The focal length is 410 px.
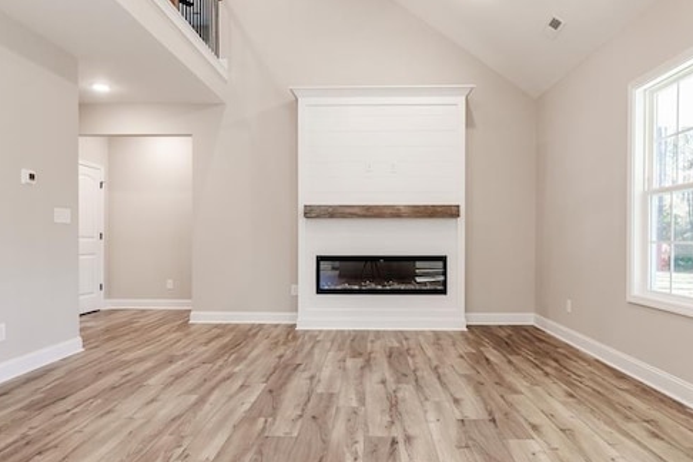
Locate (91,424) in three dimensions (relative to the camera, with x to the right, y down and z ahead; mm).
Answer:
(-1349, 1040, 2288)

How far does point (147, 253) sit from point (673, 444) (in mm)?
6355

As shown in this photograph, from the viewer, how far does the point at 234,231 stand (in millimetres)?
5113

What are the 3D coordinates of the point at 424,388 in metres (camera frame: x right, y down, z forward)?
(0.53, 1.06, 2.66)

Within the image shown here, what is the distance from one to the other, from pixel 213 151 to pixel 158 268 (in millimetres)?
2154

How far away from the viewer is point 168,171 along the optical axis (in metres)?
6.29

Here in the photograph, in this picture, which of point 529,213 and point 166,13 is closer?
point 166,13

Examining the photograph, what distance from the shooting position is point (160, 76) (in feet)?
14.0

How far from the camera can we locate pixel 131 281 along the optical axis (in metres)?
6.27

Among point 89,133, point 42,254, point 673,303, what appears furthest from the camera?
point 89,133

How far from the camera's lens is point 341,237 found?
468 centimetres

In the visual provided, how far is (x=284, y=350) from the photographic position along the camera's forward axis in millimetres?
3740

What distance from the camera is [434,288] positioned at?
4.49 m

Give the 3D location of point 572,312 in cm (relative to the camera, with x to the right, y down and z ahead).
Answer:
(223, 81, 377)

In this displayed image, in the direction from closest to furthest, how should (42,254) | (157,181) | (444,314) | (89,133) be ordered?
(42,254) < (444,314) < (89,133) < (157,181)

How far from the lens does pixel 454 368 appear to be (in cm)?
307

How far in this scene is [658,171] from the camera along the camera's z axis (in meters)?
2.80

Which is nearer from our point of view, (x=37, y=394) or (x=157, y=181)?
(x=37, y=394)

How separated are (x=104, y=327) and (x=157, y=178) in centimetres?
233

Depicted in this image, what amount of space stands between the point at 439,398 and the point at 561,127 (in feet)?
10.4

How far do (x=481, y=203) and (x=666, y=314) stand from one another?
2.55 meters

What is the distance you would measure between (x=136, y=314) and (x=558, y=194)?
5517 millimetres
